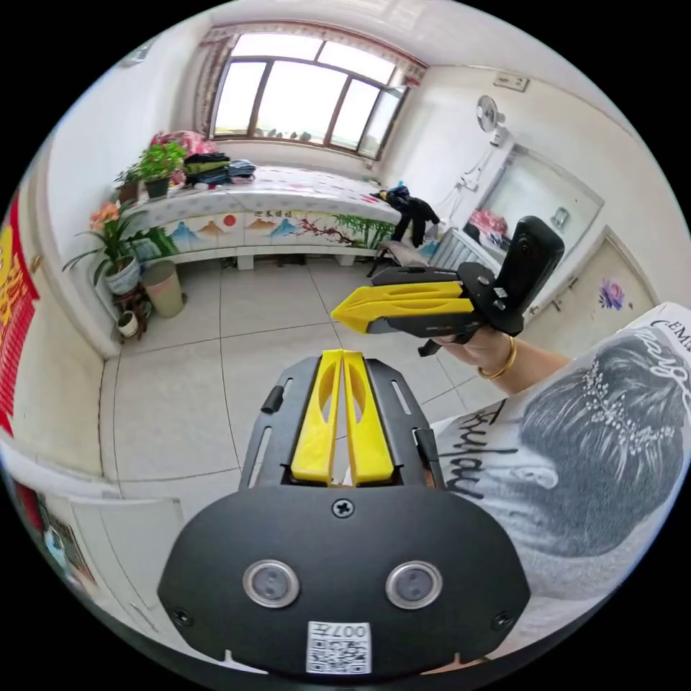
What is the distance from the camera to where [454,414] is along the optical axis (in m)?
1.599

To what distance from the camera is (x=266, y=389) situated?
1.343 metres
